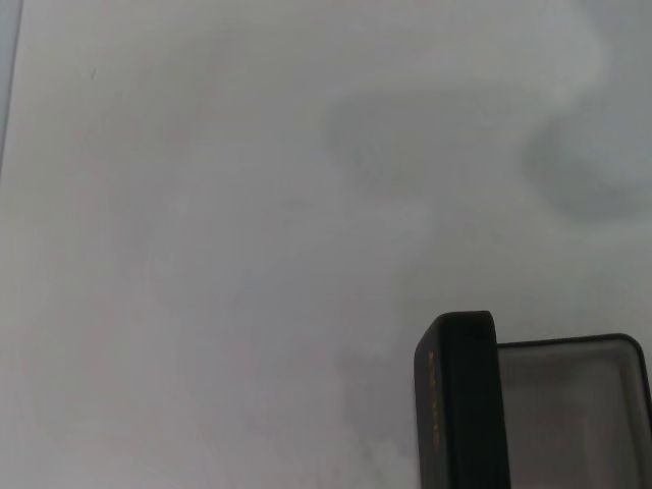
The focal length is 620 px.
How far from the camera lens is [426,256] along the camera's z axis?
27.4 centimetres

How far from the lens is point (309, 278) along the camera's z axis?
11.33 inches

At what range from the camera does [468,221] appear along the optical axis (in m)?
0.272

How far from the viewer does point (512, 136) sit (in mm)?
277

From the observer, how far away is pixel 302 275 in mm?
289

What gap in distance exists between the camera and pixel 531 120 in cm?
27.6

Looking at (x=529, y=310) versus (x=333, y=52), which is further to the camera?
(x=333, y=52)

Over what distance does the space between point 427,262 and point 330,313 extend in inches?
1.92

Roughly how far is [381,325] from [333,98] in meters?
0.118

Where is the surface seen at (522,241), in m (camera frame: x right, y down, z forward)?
(0.085, -0.002, 0.262)

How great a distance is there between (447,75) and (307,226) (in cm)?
9.8

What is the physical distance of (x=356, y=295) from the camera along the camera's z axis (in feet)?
0.913

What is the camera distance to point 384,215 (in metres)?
0.288

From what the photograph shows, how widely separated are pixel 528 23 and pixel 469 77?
39 millimetres

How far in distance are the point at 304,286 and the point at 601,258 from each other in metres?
0.126

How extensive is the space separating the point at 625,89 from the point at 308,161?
0.143 metres

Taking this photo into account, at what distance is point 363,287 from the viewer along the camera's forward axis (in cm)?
27.9

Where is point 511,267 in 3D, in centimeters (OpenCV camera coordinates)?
(8.0, 0.8, 26.0)

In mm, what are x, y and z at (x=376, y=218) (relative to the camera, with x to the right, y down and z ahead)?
(27, -13, 288)
